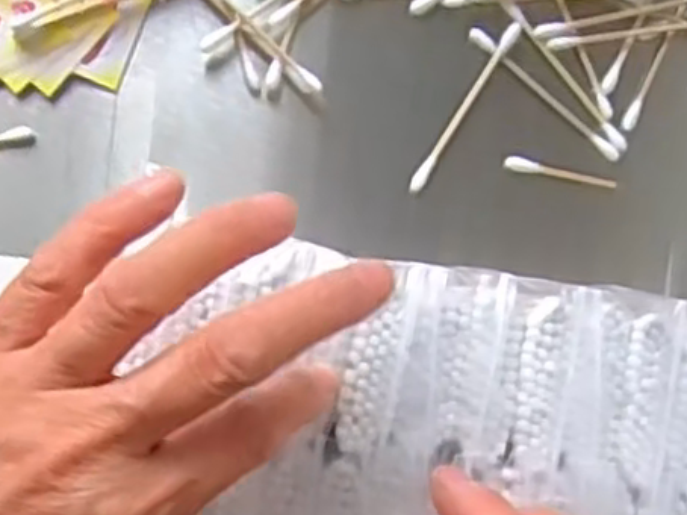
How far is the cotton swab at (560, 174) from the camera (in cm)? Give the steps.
Edges: (502, 162), (617, 184)
Actual size ≈ 4.5 cm
Size in the image = √((617 − 502)² + (184 − 162)²) = 117 px
Focal length ≈ 1040 px
Depth = focal length × actual size ÷ size in the image = 1040 × 4.5 ÷ 117 = 40.0 cm
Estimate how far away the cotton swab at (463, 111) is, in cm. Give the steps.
Edges: (517, 22), (410, 193)
Actual size ≈ 7.6 cm
Size in the image = √((517 − 410)² + (193 − 22)²) = 202 px
Depth = focal length × actual size ÷ size in the image = 1040 × 7.6 ÷ 202 = 39.1 cm
